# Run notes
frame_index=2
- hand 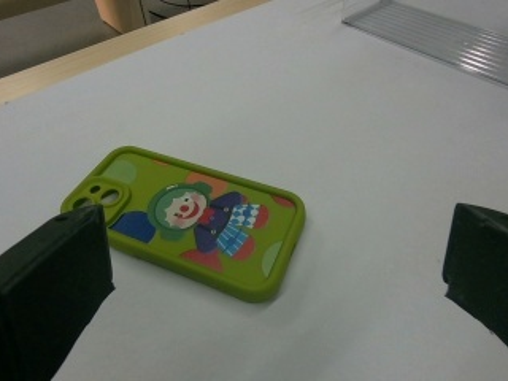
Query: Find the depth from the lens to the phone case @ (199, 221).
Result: Estimated at 21.7 cm.
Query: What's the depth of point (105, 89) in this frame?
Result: It's roughly 32.8 cm from the lens.
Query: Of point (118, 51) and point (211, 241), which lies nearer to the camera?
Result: The closer one is point (211, 241).
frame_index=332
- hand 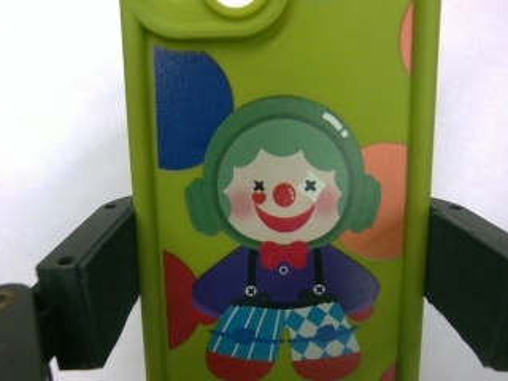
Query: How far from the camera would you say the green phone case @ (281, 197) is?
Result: The camera is 8.2 cm from the green phone case @ (281, 197).
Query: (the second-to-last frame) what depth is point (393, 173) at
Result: Depth: 25.6 cm.
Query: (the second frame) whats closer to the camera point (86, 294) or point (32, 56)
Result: Point (86, 294).
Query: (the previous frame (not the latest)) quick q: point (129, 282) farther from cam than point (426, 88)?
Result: No.
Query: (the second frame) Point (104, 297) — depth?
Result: It's 6.8 cm away.
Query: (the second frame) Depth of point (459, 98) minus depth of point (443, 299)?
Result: Estimated 8.2 cm.
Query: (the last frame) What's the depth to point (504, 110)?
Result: The camera is 15.8 cm from point (504, 110).
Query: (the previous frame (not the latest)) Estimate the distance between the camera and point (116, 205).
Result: I'd estimate 22.4 cm.
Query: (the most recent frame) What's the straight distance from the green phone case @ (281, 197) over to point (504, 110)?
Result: 13.8 cm
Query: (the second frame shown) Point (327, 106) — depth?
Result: Point (327, 106) sits about 7.9 cm away.
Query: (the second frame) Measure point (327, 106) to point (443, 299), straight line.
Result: I'd say 5.2 cm.
